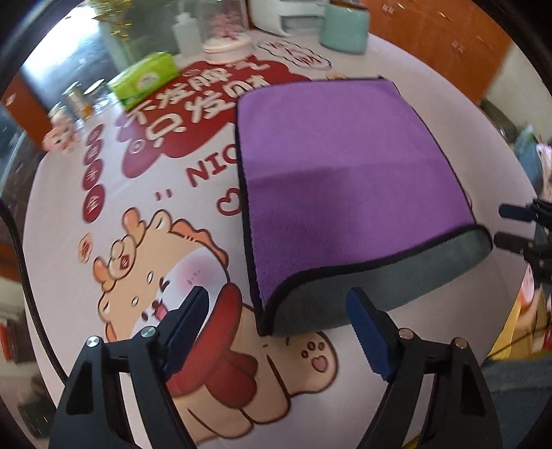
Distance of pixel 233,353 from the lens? 16.4 centimeters
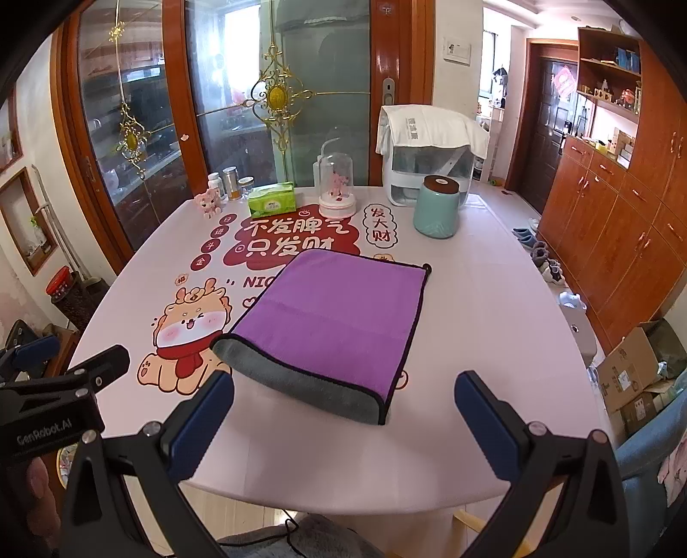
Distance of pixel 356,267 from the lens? 54.7 centimeters
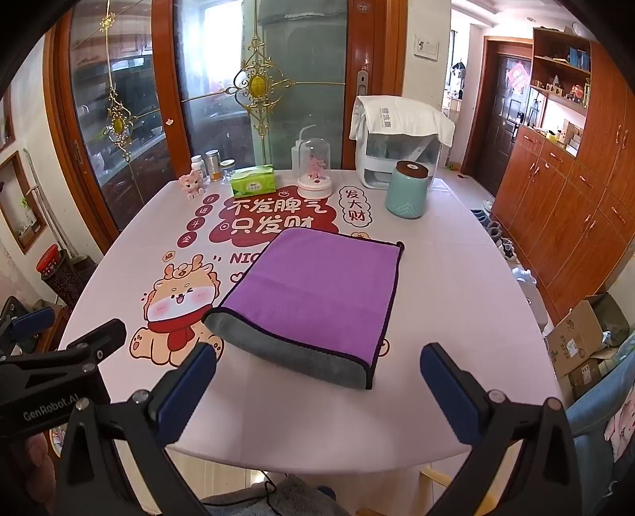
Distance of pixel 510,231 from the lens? 168.4 centimeters
